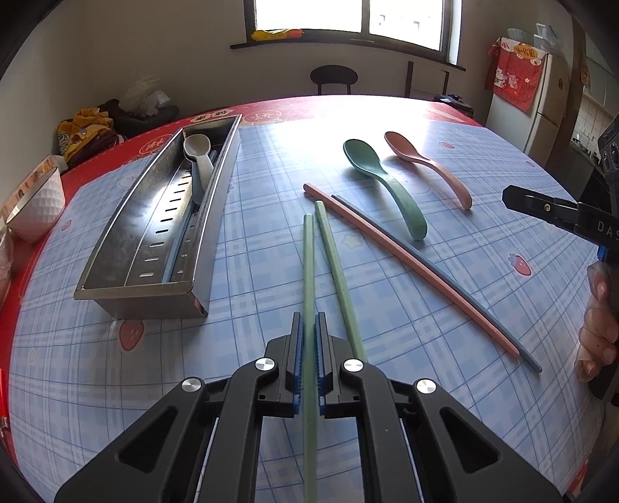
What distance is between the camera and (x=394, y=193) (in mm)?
184

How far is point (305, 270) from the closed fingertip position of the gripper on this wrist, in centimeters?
3.3

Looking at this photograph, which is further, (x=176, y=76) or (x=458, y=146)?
(x=176, y=76)

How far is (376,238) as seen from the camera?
17.1 cm

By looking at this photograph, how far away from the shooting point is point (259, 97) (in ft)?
3.319

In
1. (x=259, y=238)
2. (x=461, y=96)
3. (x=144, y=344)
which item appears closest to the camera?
(x=144, y=344)

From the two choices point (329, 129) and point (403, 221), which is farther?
point (329, 129)

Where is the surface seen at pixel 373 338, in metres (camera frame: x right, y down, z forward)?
(0.037, 0.045, 0.125)

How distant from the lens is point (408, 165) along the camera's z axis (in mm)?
253

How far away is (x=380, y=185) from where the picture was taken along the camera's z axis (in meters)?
0.223

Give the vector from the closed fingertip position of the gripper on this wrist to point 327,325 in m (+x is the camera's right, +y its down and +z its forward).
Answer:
(0.011, 0.004, 0.001)

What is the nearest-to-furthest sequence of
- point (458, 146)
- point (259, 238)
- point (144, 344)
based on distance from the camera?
1. point (144, 344)
2. point (259, 238)
3. point (458, 146)

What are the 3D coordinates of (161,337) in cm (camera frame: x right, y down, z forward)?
(-9.2, 5.0, 12.4)

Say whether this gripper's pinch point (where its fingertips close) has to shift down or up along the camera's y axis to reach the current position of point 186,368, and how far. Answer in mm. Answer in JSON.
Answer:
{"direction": "down", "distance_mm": 29}

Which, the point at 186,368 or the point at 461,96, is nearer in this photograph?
the point at 186,368

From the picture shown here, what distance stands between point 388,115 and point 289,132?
0.748ft

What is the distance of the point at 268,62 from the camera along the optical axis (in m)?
0.879

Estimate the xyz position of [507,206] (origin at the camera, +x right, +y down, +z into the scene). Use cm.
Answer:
(14.9, -3.8, 12.8)

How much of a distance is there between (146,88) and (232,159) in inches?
36.45

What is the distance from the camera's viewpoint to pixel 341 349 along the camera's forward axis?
91 mm

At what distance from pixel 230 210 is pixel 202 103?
1142mm

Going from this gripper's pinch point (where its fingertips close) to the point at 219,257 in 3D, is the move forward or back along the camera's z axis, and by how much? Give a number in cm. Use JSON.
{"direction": "forward", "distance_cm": 3.5}

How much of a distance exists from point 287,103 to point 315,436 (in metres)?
0.559

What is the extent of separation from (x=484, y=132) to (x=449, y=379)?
0.598m

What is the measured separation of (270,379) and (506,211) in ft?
0.957

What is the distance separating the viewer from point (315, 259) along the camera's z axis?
0.162 meters

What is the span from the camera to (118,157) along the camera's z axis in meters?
0.343
